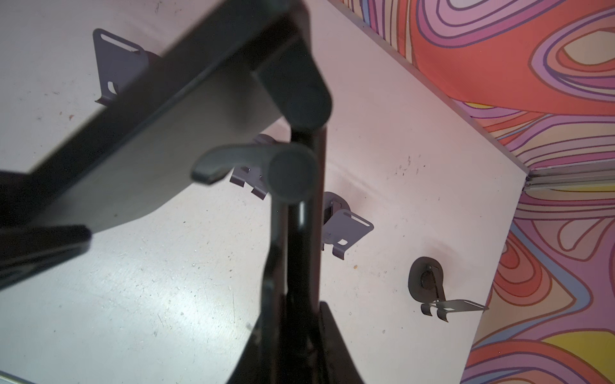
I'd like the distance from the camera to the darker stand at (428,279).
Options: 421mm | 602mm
421mm

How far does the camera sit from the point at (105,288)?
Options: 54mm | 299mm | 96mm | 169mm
299mm

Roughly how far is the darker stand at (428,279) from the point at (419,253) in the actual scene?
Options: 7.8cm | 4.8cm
4.8cm

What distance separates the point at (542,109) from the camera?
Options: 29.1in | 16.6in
16.6in

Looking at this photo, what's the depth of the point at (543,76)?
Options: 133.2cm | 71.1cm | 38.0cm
38.0cm

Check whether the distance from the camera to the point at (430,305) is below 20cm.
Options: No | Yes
No

